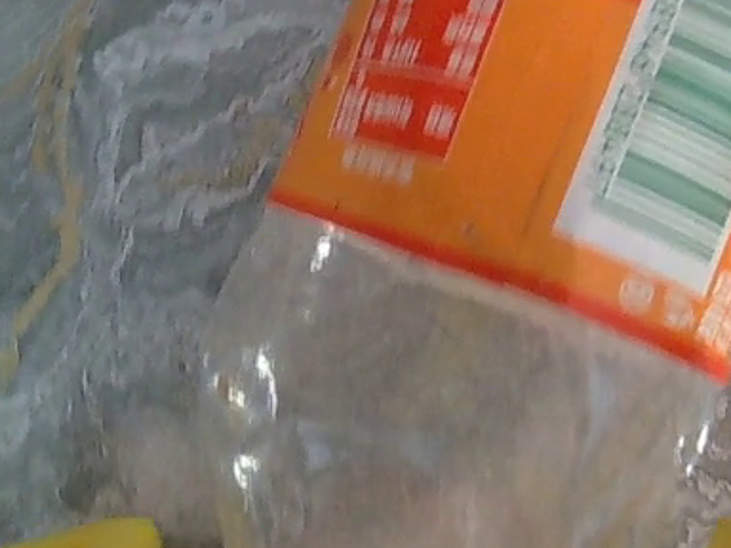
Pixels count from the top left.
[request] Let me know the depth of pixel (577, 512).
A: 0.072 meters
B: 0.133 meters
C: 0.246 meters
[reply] A
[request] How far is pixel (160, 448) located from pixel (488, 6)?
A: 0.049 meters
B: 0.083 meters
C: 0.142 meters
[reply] B
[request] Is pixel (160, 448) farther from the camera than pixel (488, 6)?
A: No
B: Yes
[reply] B
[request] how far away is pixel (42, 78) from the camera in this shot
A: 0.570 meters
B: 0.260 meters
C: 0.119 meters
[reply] C
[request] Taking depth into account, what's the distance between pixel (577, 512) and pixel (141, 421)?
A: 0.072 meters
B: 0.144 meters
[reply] A
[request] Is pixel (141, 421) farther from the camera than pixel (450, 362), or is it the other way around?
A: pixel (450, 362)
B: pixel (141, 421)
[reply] B
